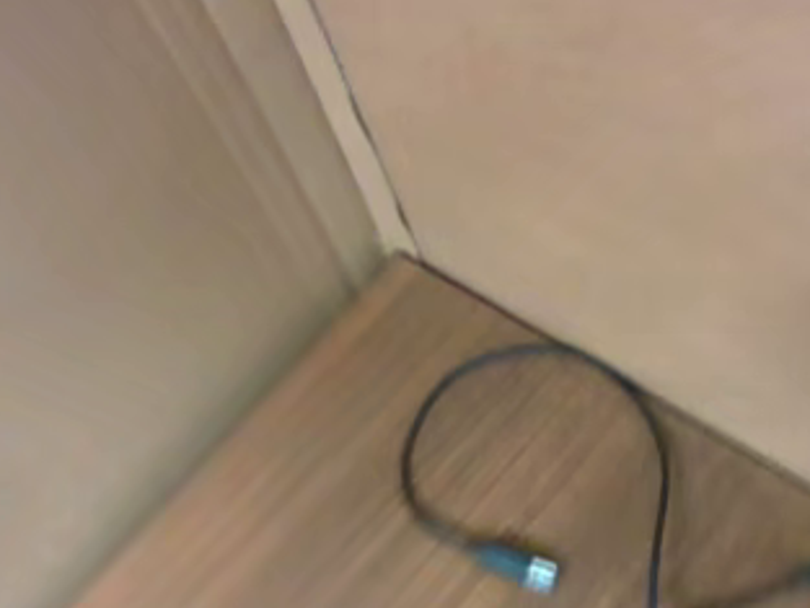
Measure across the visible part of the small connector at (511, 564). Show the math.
Real span ≈ 4.8 cm
Opposite edges: (471, 548), (555, 581)
Span in the image = sqrt((555 - 471)^2 + (581 - 548)^2) = 90 px
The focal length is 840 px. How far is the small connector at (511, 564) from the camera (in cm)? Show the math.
Distance from the camera = focal length * real span / span in the image = 840 * 4.8 / 90 = 44.8 cm
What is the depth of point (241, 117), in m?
0.421
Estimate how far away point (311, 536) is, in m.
0.460
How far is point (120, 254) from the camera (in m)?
0.407
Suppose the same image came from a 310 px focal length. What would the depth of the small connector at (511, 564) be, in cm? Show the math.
Distance from the camera = focal length * real span / span in the image = 310 * 4.8 / 90 = 16.5 cm
